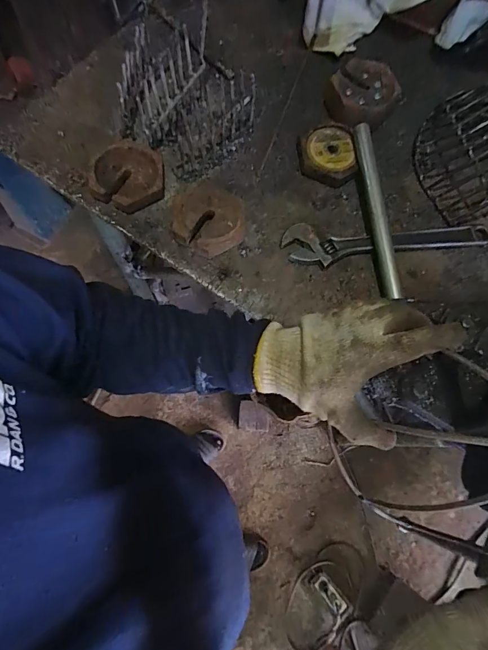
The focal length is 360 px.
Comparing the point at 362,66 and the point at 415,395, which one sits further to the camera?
the point at 362,66

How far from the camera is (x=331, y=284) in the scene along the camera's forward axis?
1.654 ft

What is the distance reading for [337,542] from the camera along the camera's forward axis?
3.912 ft

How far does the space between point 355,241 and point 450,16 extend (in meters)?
0.444

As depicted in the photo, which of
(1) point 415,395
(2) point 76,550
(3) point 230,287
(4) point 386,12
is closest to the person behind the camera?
(2) point 76,550

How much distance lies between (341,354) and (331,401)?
0.044 metres

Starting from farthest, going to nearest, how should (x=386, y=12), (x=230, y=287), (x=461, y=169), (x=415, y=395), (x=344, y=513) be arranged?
(x=344, y=513) → (x=386, y=12) → (x=461, y=169) → (x=230, y=287) → (x=415, y=395)

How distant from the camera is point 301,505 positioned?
48.62 inches

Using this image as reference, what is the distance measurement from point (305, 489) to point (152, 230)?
1.069m

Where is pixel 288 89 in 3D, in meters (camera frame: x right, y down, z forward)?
(0.075, -0.395, 0.608)

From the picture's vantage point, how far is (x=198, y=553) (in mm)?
283

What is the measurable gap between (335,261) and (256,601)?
46.25 inches

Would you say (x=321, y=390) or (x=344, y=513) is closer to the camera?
(x=321, y=390)

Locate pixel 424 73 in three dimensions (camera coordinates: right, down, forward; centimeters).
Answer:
(32.3, -45.1, 65.2)

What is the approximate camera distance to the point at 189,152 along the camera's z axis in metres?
0.553

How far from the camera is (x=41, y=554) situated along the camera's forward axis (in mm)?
186

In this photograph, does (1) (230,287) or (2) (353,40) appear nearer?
(1) (230,287)

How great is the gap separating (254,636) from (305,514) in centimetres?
38.4

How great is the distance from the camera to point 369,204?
517 mm

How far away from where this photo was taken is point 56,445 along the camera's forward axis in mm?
218

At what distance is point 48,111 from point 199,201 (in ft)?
0.948

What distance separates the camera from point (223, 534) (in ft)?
1.097

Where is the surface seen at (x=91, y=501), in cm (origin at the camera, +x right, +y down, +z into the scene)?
(-9.4, 10.9, 22.4)
